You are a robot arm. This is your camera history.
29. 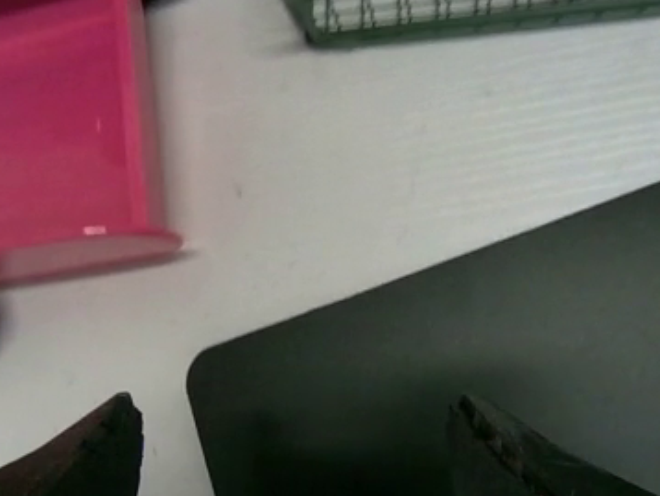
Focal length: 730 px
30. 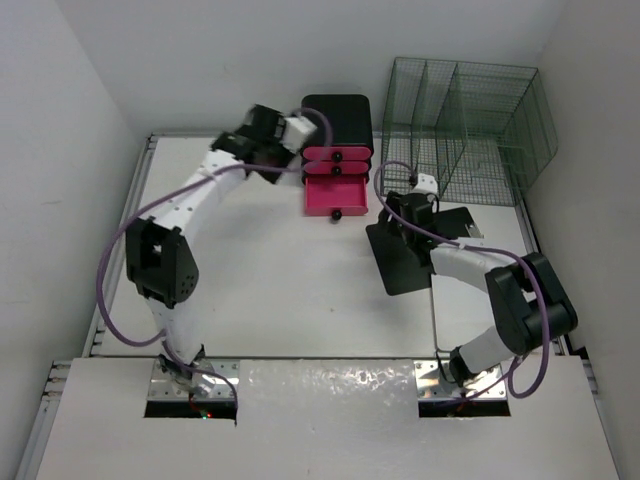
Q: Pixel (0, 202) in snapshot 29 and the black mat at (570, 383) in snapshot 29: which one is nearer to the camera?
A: black mat at (570, 383) in snapshot 29
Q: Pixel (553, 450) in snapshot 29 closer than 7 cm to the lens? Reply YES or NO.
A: NO
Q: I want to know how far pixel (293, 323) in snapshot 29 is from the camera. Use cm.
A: 23.8
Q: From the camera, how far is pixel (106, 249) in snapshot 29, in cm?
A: 23.4
